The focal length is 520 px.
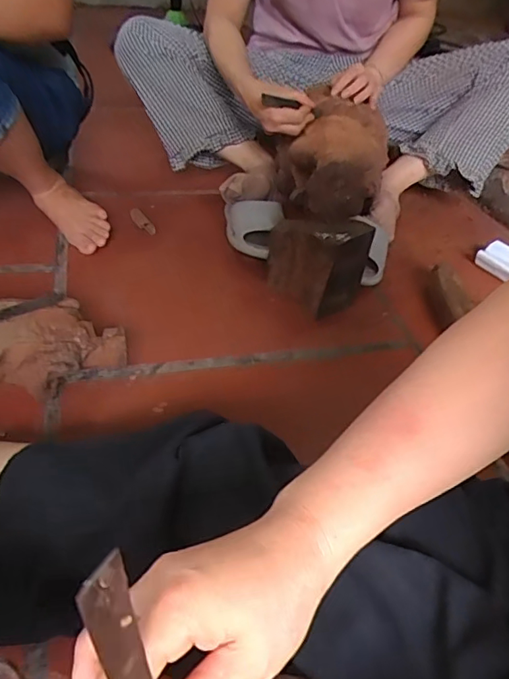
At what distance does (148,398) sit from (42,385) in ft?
0.444

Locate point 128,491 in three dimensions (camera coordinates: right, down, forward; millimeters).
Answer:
(-96, 116, 397)

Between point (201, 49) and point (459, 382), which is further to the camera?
point (201, 49)

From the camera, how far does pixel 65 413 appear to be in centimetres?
62.9

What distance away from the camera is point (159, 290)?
0.824m

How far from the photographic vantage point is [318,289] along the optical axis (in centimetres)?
79.9

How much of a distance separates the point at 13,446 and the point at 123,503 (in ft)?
0.583

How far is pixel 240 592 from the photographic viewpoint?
23.6 cm

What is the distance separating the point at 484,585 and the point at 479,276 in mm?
766

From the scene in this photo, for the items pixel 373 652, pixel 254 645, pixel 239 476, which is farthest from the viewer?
pixel 239 476

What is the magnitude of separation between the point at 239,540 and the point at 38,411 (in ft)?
1.455

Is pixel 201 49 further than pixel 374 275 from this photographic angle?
Yes

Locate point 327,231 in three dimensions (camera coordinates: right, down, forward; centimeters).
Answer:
(10.9, -16.1, 77.9)

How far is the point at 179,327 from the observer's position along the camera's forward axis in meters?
0.784

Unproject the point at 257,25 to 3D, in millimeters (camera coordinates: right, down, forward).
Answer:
(6, -656, 1088)

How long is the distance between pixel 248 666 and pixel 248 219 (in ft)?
2.412

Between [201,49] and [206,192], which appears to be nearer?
[201,49]

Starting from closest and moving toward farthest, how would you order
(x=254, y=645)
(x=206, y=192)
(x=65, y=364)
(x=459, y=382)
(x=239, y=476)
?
(x=254, y=645) < (x=459, y=382) < (x=239, y=476) < (x=65, y=364) < (x=206, y=192)

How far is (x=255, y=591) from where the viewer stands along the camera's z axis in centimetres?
23.7

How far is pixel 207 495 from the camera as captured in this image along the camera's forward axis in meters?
0.394

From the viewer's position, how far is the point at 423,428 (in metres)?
0.289

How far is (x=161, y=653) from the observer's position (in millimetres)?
224

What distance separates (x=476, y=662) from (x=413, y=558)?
0.061 metres
